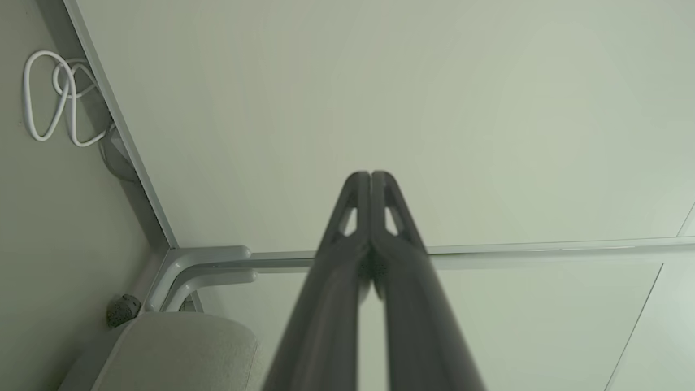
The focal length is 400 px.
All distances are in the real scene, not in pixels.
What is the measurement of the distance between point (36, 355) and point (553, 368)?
3.959 ft

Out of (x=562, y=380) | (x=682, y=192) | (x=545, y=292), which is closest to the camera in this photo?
(x=682, y=192)

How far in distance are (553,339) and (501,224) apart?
0.431m

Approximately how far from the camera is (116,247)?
2.876 feet

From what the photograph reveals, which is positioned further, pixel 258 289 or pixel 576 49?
pixel 258 289

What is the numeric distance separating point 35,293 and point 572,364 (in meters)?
1.271

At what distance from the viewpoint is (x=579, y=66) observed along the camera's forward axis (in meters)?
0.645

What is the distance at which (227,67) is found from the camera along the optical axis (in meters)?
0.687

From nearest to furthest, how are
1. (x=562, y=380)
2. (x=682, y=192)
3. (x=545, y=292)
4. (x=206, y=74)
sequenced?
1. (x=206, y=74)
2. (x=682, y=192)
3. (x=545, y=292)
4. (x=562, y=380)

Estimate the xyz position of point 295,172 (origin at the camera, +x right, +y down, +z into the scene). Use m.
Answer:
(-0.105, -0.048, 0.821)

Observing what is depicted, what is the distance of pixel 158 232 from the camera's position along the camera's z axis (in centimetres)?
103.3

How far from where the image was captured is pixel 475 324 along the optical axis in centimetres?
105.7

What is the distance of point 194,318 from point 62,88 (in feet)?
1.533

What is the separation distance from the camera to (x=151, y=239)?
1.007m

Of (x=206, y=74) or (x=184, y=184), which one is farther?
(x=184, y=184)

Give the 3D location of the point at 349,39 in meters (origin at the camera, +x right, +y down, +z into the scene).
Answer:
(0.004, -0.261, 0.643)

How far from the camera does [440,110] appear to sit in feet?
2.353

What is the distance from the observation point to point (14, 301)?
0.637 meters

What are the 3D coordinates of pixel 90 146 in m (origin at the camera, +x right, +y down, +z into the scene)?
(-0.495, -0.096, 0.792)

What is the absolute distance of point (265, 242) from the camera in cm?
95.3

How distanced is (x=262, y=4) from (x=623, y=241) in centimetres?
91.7

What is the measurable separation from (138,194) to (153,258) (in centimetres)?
16.6

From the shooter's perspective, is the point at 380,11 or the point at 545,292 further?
the point at 545,292
